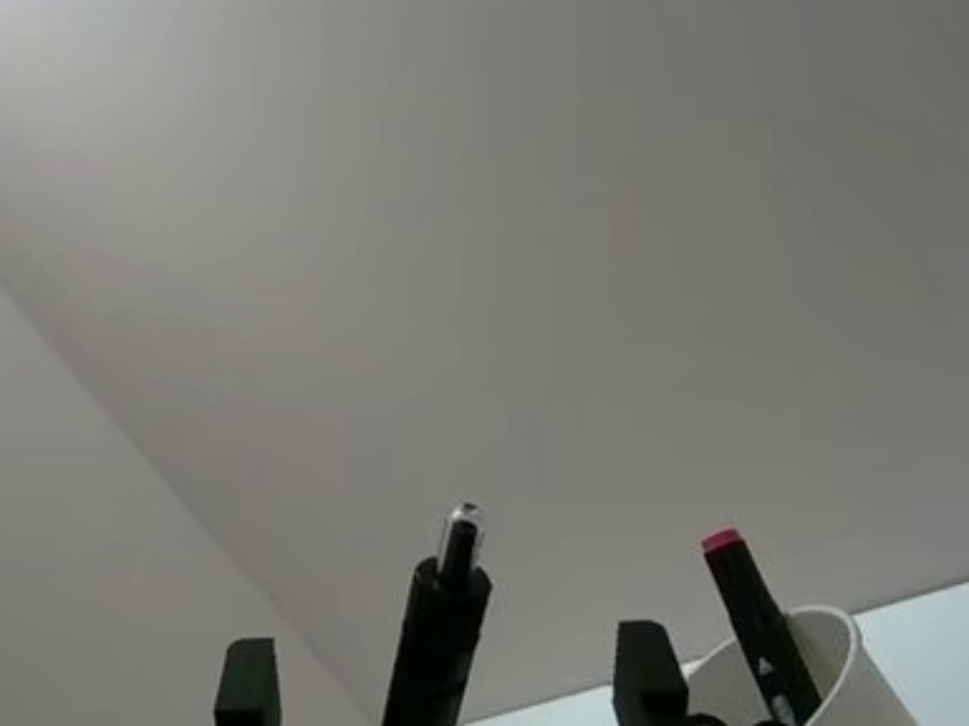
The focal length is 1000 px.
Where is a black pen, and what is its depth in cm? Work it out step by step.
Pixel: (452, 588)
Endpoints: (390, 688), (461, 706)
Size in pixels = √((461 − 390)² + (706 − 688)²) = 73 px
Actual size ≈ 1.2 cm
Distance from the camera = focal length × actual size ÷ size in pixels = 1000 × 1.2 ÷ 73 = 16.4 cm
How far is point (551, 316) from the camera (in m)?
0.576
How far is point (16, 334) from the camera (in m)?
0.904
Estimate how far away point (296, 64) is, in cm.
58.5
